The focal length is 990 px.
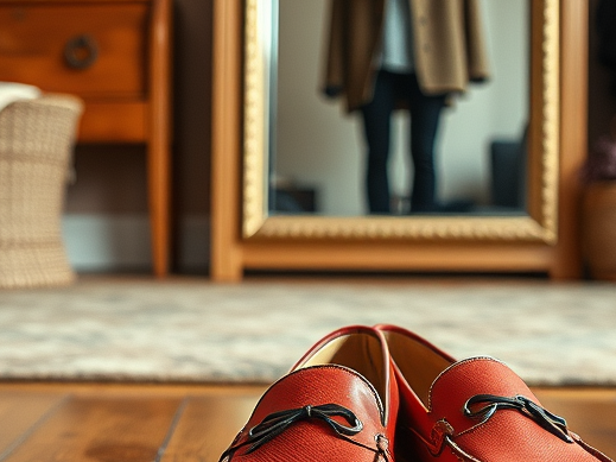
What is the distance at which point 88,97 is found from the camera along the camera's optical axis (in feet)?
10.0

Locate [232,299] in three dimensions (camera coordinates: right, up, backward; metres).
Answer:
(-0.17, -0.16, -2.25)

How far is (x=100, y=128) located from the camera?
302 centimetres

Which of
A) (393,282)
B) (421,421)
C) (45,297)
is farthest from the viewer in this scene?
(393,282)

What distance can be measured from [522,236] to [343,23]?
2.80ft

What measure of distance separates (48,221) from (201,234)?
0.96 metres

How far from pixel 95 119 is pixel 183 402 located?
205 centimetres

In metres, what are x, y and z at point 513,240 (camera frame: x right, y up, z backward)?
(0.61, -0.03, -3.07)

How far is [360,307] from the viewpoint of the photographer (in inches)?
82.6

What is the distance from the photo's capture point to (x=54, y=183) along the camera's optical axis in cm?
265

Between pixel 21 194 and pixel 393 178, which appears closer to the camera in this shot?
pixel 21 194

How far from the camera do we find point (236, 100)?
3.05 metres

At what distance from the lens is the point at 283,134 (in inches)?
124

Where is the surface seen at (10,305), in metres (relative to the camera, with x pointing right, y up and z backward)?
(-0.63, -0.16, -2.03)

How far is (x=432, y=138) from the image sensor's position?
317cm

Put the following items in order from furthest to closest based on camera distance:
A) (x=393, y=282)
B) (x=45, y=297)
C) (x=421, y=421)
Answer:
(x=393, y=282) → (x=45, y=297) → (x=421, y=421)

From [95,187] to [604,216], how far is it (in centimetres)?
170

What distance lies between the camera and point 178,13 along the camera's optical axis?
3466 mm

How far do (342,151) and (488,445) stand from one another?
2.57 m

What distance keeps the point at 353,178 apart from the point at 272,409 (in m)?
2.53

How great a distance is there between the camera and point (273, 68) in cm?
313

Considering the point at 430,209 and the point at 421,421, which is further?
the point at 430,209

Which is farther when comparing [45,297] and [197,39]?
[197,39]
